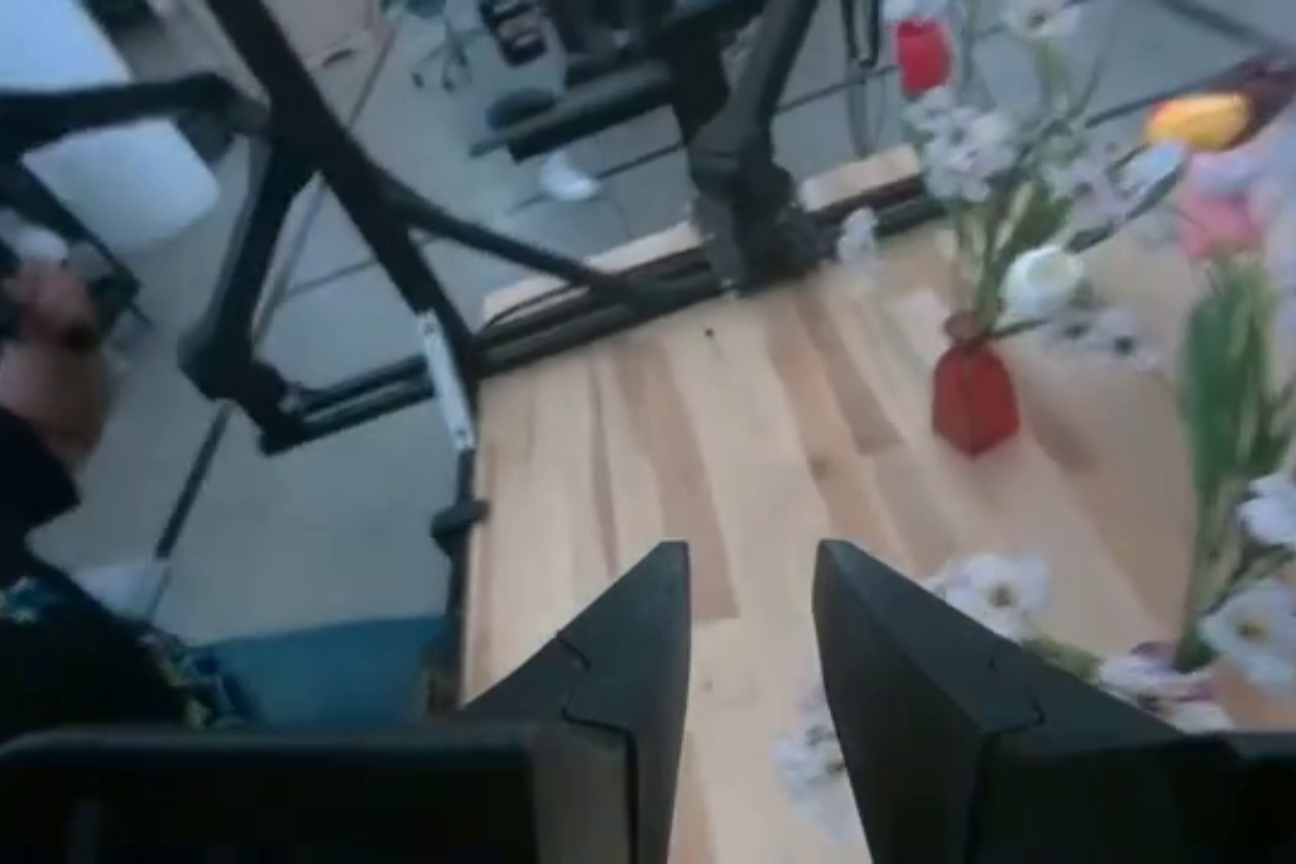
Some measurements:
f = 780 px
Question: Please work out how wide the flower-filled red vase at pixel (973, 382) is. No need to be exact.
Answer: About 6 cm.

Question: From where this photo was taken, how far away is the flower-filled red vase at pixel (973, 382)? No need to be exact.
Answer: About 60 cm.

